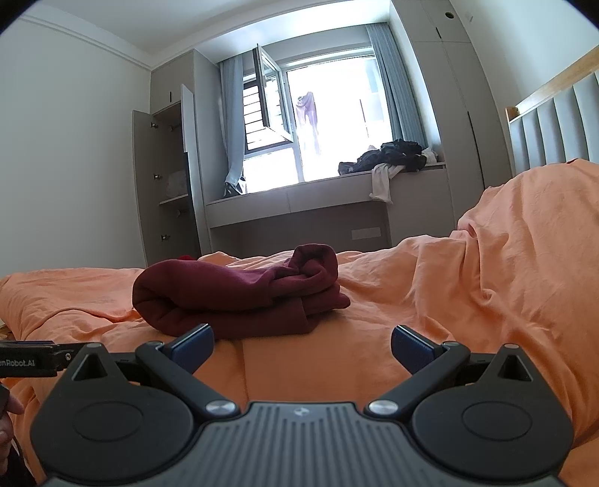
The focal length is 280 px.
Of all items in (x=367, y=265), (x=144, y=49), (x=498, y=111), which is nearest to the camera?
(x=367, y=265)

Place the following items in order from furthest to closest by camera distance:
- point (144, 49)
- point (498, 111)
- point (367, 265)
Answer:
point (144, 49) → point (498, 111) → point (367, 265)

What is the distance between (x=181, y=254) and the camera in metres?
2.588

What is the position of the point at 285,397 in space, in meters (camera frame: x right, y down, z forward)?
(-0.015, 0.109, 0.201)

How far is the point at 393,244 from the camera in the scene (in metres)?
1.865

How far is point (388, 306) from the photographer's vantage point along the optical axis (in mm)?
343

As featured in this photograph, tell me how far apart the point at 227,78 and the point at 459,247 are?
9.643 ft

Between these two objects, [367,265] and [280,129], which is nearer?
[367,265]

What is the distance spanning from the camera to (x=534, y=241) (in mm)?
316

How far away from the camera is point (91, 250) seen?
1.606 metres

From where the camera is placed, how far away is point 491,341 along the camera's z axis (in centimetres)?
22.4

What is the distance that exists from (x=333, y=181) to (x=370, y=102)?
1.240 m

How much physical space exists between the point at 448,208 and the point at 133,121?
2.742 m

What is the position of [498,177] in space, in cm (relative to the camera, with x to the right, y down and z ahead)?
(141.3, -59.9, 158.0)

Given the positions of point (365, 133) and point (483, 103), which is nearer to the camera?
point (483, 103)

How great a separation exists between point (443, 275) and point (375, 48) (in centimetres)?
270.4

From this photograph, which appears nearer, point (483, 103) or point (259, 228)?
point (483, 103)

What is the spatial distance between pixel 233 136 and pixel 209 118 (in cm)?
30.4

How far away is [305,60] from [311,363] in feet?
9.881

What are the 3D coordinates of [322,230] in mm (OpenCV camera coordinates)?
(176, -271, 2539)

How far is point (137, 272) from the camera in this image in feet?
3.434

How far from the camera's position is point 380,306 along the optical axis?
13.59 inches

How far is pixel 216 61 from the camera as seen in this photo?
2.314 meters
